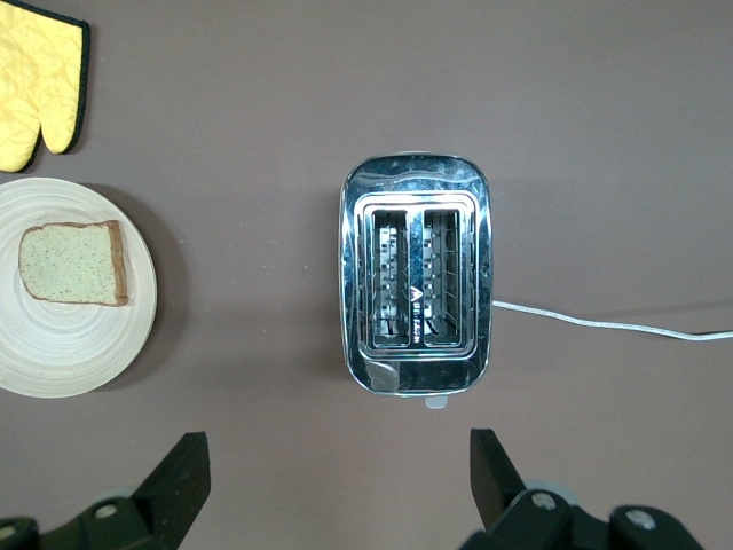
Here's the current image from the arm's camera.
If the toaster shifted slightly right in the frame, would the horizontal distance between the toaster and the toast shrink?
no
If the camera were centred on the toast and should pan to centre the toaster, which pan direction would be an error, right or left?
left
